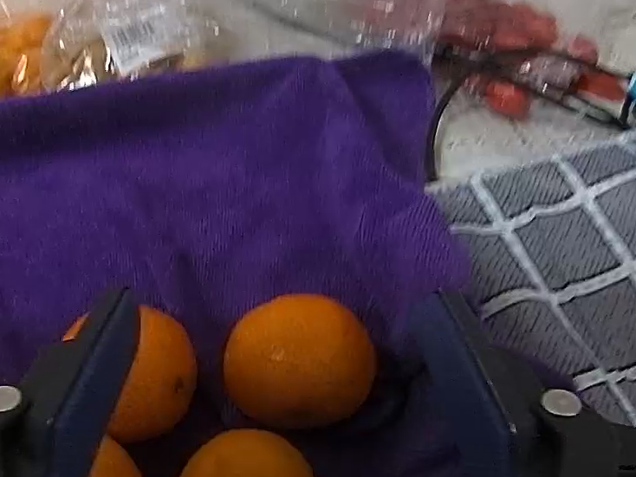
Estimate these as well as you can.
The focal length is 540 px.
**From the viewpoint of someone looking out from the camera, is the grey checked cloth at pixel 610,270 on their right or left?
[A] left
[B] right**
B

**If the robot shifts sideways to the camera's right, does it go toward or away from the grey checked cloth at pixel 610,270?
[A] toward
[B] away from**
A

